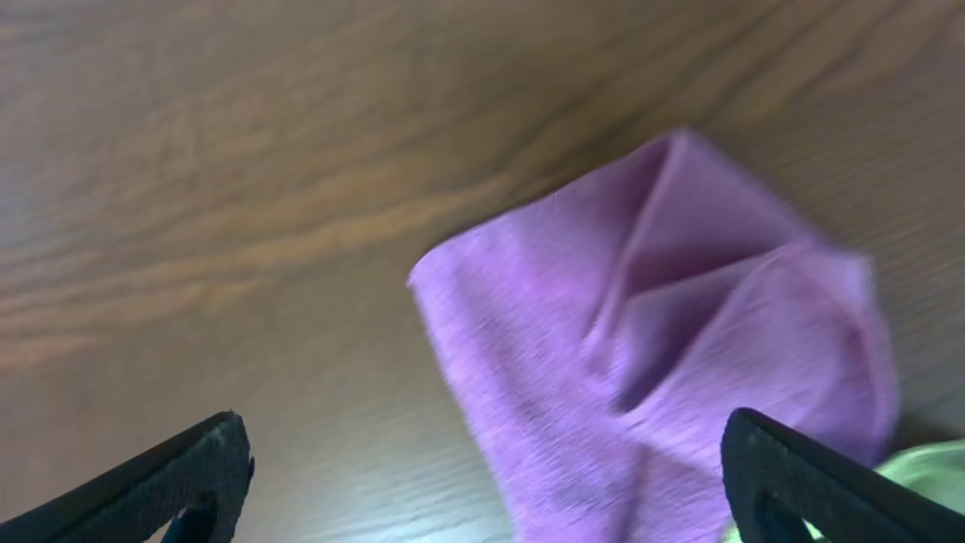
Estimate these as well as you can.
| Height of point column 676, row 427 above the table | 0 mm |
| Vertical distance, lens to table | 251 mm |
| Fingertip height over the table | 153 mm |
